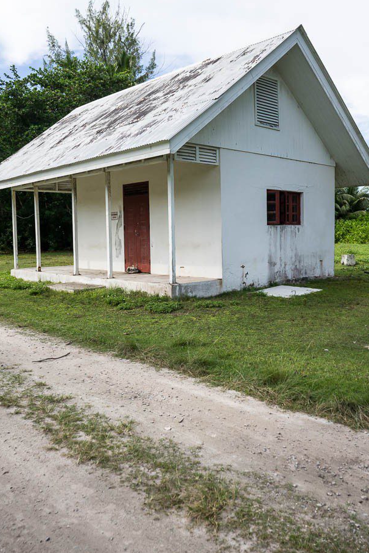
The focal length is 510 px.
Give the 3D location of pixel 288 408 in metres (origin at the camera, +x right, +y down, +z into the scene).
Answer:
(0.87, 1.11, 4.30)

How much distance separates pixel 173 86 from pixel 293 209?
4.34m

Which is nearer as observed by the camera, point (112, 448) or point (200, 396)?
point (112, 448)

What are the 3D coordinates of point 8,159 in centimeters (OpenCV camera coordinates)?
(-572, -378, 1654)

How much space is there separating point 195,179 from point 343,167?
5.43m

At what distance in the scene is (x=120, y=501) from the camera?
2.89 m

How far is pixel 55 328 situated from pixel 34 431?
377 centimetres

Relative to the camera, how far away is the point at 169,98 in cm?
1191

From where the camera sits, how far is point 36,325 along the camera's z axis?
7845 millimetres

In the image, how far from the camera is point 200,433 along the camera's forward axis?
3.79 metres

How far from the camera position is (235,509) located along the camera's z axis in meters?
2.79

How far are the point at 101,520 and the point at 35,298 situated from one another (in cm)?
865

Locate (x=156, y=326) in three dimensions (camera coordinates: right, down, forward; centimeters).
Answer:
(-41, 74, 764)

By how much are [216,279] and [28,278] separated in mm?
5892

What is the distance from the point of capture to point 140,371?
212 inches

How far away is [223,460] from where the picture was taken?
336cm

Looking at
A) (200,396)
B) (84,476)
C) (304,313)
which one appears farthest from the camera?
(304,313)

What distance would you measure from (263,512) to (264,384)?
6.88ft

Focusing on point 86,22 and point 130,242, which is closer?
point 130,242

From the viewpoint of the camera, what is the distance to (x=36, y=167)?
42.8ft

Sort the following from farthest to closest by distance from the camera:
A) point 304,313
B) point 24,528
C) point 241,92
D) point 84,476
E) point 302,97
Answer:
point 302,97, point 241,92, point 304,313, point 84,476, point 24,528

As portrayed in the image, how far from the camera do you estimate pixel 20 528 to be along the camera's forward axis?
2651 millimetres

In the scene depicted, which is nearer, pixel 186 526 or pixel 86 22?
pixel 186 526
